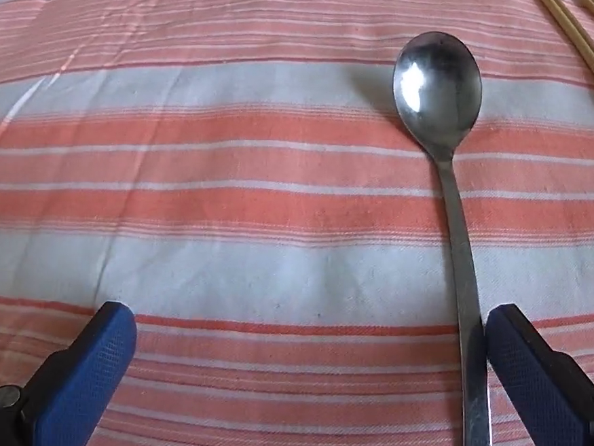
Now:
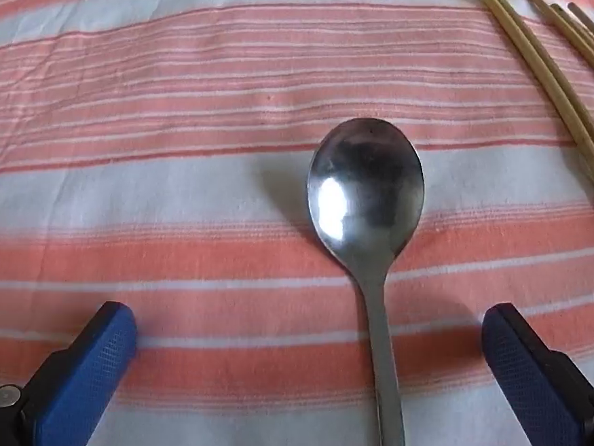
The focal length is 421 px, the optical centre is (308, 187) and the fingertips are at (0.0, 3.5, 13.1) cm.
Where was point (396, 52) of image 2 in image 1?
[457, 8]
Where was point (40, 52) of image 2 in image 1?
out of view
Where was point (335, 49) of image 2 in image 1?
[408, 3]
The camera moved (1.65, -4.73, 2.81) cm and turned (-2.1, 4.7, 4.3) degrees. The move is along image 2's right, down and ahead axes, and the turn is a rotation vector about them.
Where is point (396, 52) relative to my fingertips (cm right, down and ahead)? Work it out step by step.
Match in image 1: (457, 8)
Lens distortion: too large to triangulate
Depth by eye ≈ 16.9 cm
Right of the camera ≈ 3.8 cm
Down from the camera ≈ -5.7 cm
Offset = (right, down, depth) - fingertips = (3.8, -5.7, 16.9) - (0.0, 3.5, 13.1) = (3.8, -9.2, 3.8) cm
If I closed now, would that point be between the fingertips? no
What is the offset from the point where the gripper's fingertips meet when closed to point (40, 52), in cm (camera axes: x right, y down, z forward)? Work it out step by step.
Match in image 1: out of view, so can't triangulate
Depth by eye ≈ 17.0 cm
Right of the camera ≈ -13.3 cm
Down from the camera ≈ -6.7 cm
Offset = (right, down, depth) - fingertips = (-13.3, -6.7, 17.0) - (0.0, 3.5, 13.1) = (-13.3, -10.2, 3.9) cm
If I closed now, would that point be between the fingertips? no
